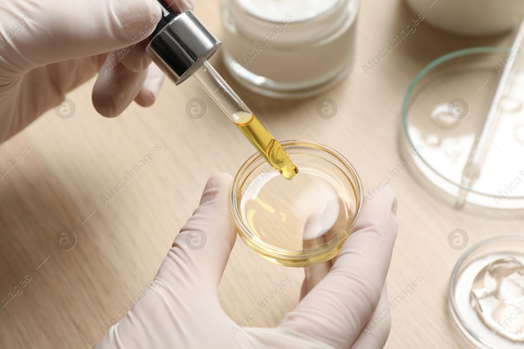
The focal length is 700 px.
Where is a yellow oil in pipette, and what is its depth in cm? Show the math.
Location: (266, 144)
Endpoints: (238, 112), (294, 176)
Size in the image = sqrt((294 - 238)^2 + (176 - 112)^2) = 85 px
Physical size ≈ 2.5 cm
Depth = focal length * physical size / size in the image = 700 * 2.5 / 85 = 20.6 cm
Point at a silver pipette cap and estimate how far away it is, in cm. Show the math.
Location: (180, 44)
Endpoints: (178, 13), (182, 80)
Size in the image = sqrt((182 - 178)^2 + (80 - 13)^2) = 67 px
Physical size ≈ 1.8 cm
Depth = focal length * physical size / size in the image = 700 * 1.8 / 67 = 18.8 cm
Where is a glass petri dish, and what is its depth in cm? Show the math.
Location: (296, 205)
Endpoints: (237, 228), (359, 181)
Size in the image = sqrt((359 - 237)^2 + (228 - 181)^2) = 131 px
Physical size ≈ 3.9 cm
Depth = focal length * physical size / size in the image = 700 * 3.9 / 131 = 20.8 cm
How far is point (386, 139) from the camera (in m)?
0.247
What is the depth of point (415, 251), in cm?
22.4
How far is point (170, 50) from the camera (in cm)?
19.0
